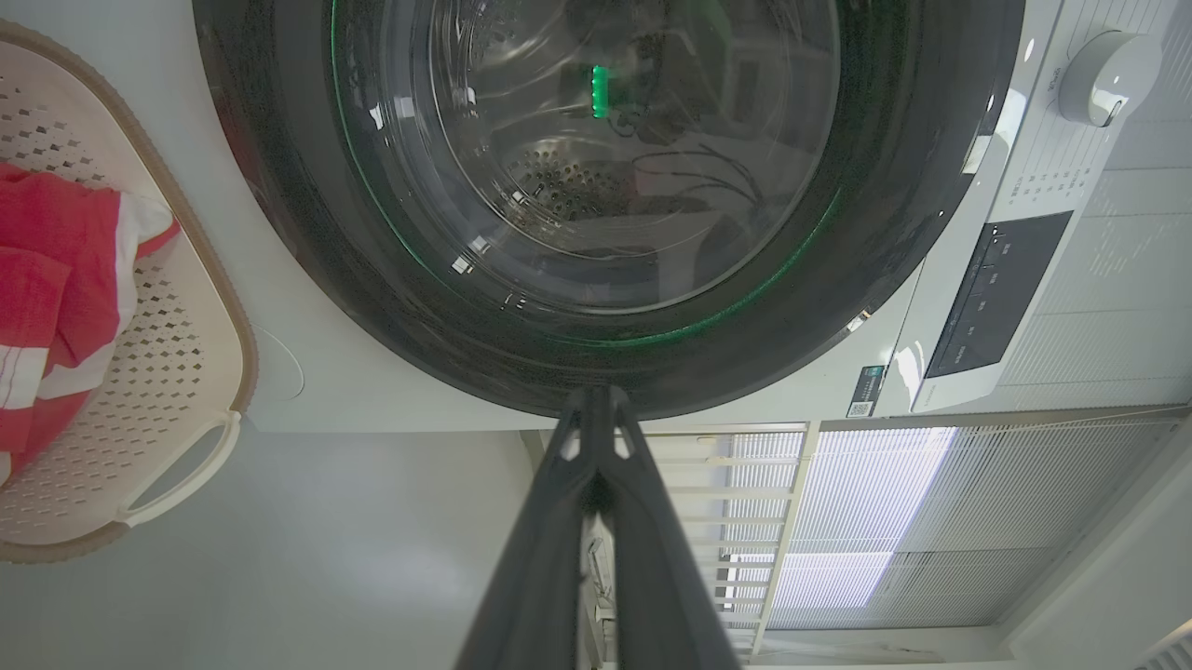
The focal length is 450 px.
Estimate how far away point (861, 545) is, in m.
2.252
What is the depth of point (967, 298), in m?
0.400
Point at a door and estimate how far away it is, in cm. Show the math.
Pixel: (298, 205)
Edge pixels: (264, 209), (952, 209)
Size in pixels = 952 - 264 = 688 px
Actual size ≈ 48.2 cm
Distance from the camera = focal length × actual size / size in pixels = 450 × 48.2 / 688 = 31.5 cm
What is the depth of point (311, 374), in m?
0.476
